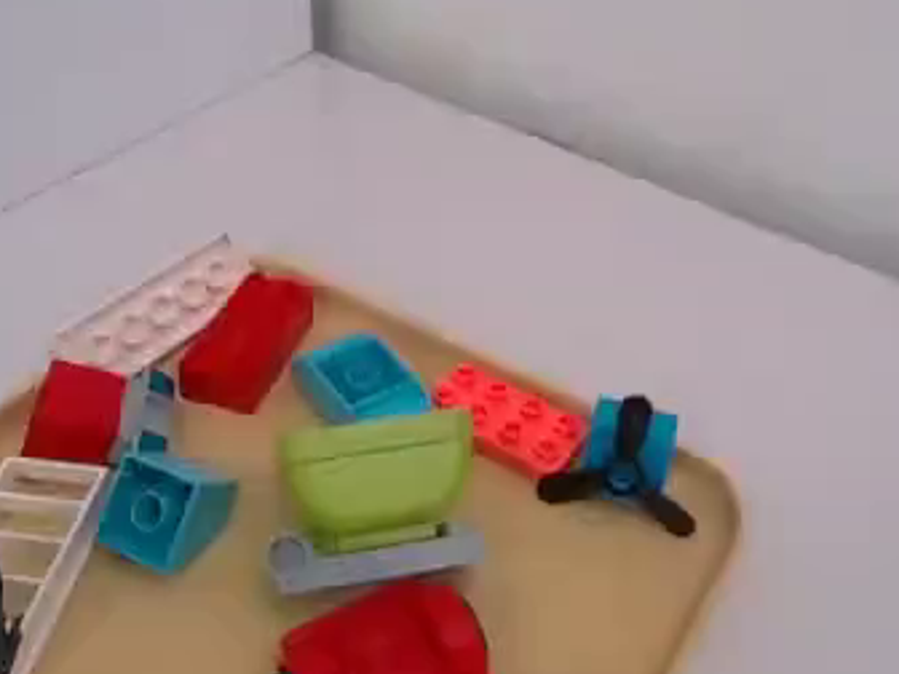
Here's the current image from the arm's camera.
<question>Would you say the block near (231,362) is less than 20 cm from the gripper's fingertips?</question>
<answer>no</answer>
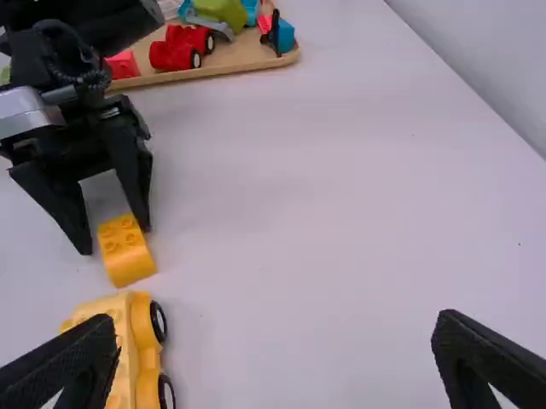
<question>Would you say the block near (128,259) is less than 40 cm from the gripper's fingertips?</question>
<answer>yes</answer>
